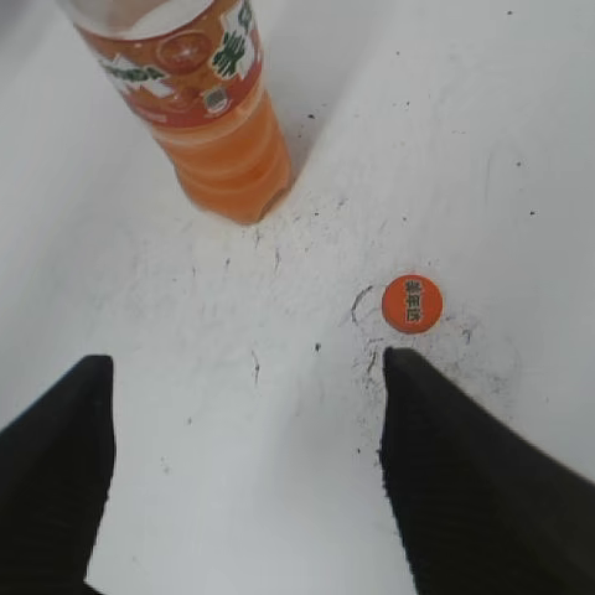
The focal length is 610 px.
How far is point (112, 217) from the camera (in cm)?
36.1
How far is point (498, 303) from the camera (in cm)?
31.0
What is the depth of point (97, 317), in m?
0.34
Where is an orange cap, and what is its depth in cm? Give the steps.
Location: (413, 304)
Endpoints: (382, 304), (441, 304)
Size in the image = 441 - 382 = 59 px
Physical size ≈ 2.9 cm
Depth = focal length × physical size / size in the image = 610 × 2.9 / 59 = 30.0 cm
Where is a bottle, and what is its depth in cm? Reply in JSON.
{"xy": [181, 58], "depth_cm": 19.7}
